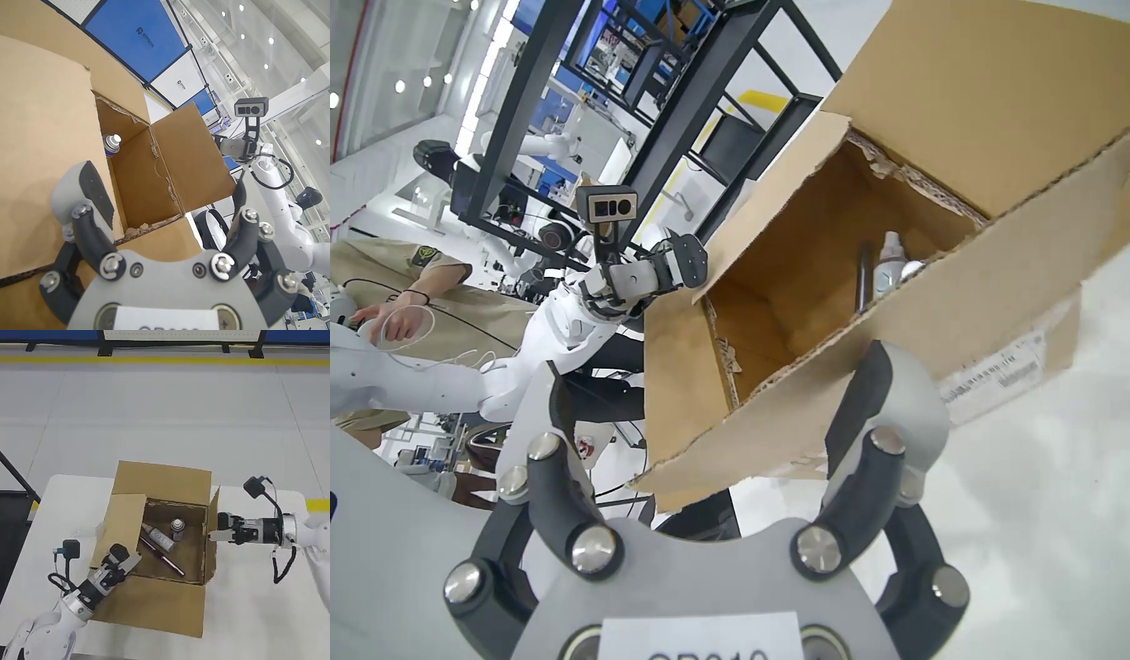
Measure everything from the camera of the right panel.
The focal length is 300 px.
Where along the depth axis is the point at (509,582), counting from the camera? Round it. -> about 0.07 metres
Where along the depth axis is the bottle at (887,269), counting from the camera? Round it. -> about 0.34 metres
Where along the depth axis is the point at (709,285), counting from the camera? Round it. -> about 0.35 metres
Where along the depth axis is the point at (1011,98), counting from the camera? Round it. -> about 0.17 metres
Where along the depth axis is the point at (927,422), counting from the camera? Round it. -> about 0.07 metres
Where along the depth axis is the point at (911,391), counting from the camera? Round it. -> about 0.08 metres
